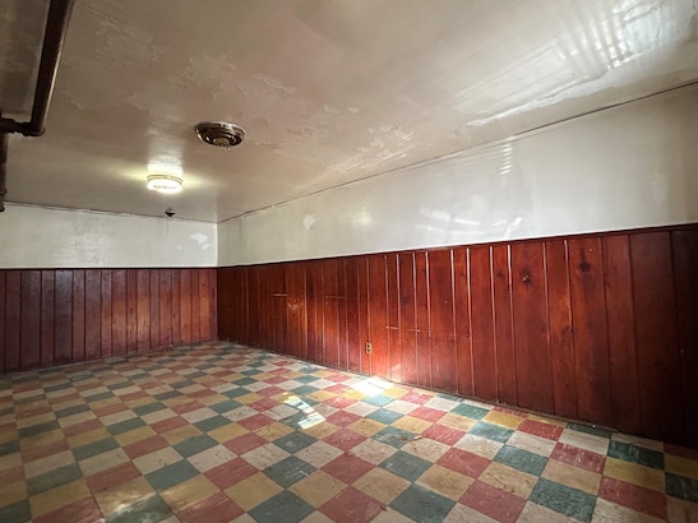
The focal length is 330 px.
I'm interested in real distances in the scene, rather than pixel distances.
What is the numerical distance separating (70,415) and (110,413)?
1.31ft

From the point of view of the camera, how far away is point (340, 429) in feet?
9.26

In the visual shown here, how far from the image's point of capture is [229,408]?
10.7 feet

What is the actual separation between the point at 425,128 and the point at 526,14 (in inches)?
50.1

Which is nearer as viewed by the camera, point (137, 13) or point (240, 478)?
point (137, 13)

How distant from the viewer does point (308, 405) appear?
3.35 metres

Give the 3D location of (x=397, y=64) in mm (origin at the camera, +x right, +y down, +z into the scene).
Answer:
(284, -1196, 2022)

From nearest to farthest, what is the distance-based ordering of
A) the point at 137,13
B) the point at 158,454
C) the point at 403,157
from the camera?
the point at 137,13 → the point at 158,454 → the point at 403,157

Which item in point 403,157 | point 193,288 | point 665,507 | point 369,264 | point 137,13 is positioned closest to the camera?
point 137,13

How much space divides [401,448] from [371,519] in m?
0.78

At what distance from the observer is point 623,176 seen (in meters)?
2.78

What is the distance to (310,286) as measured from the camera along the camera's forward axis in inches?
204

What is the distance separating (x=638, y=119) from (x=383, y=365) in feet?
11.0

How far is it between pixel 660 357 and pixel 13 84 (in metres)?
4.83

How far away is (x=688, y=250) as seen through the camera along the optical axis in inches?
101

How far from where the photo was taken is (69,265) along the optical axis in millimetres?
5317

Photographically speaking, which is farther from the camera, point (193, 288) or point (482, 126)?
point (193, 288)

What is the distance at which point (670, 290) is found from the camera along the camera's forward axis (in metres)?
2.62

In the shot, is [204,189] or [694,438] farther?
[204,189]

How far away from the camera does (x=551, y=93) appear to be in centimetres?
251

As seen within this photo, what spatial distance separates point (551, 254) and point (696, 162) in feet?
3.56

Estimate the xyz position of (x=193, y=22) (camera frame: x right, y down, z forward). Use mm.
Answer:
(-774, -1182, 1582)

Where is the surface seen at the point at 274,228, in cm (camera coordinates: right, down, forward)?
(-136, -59, 586)
